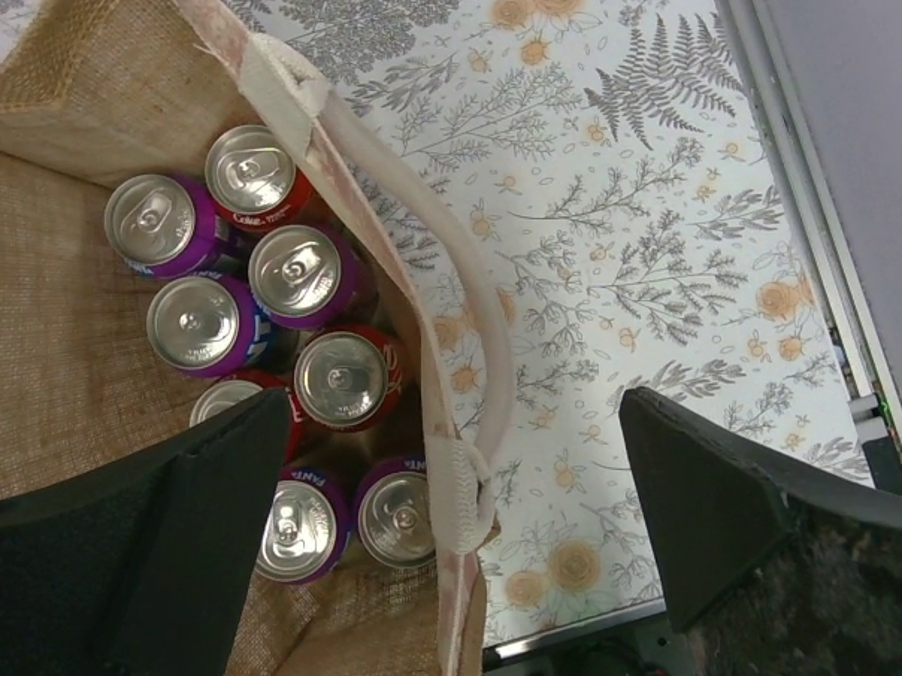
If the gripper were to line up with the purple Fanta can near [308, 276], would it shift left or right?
Left, as far as I can tell.
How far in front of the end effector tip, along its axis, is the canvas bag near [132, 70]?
16.4 centimetres more.
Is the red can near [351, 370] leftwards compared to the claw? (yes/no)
Yes.
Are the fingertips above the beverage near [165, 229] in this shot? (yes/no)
No.
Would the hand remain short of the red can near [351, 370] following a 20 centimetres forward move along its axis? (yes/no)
No.
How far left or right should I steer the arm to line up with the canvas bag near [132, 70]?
For the canvas bag near [132, 70]: 14.1 centimetres to the left.
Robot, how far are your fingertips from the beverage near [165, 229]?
It measures 26.9 centimetres.
